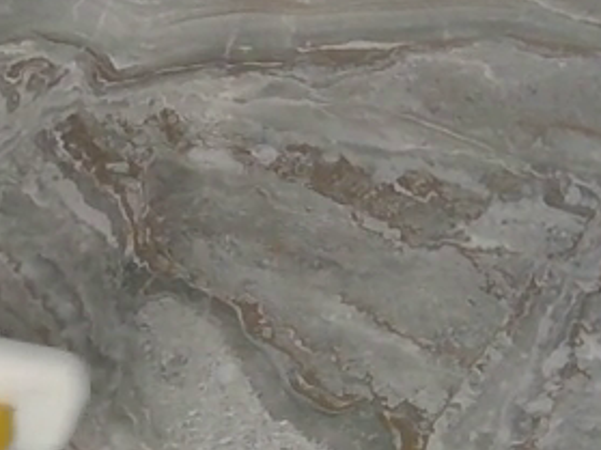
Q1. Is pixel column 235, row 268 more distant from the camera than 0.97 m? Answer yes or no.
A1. no

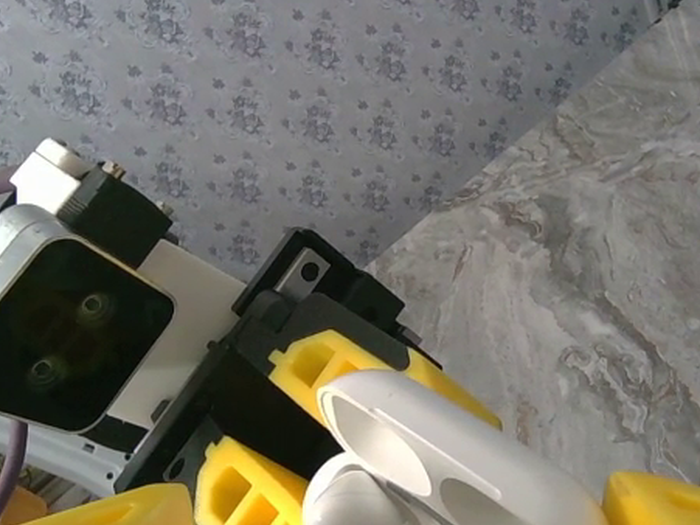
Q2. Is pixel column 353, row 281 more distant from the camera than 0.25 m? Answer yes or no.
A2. no

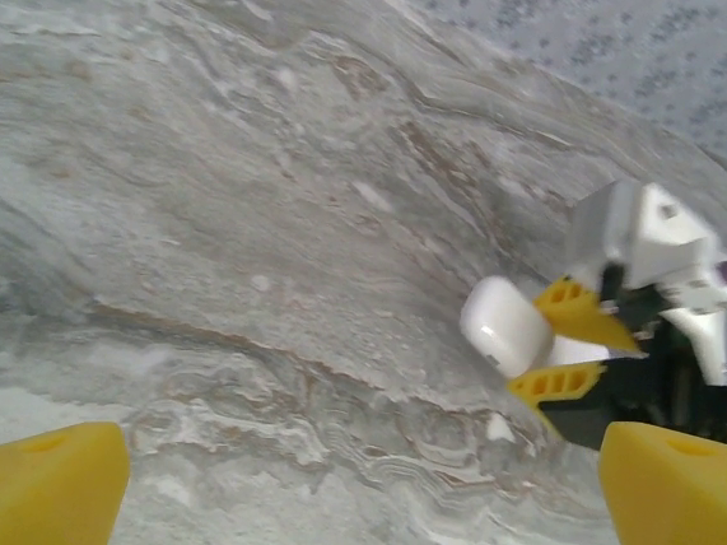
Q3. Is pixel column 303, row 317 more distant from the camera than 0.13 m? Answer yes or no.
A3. yes

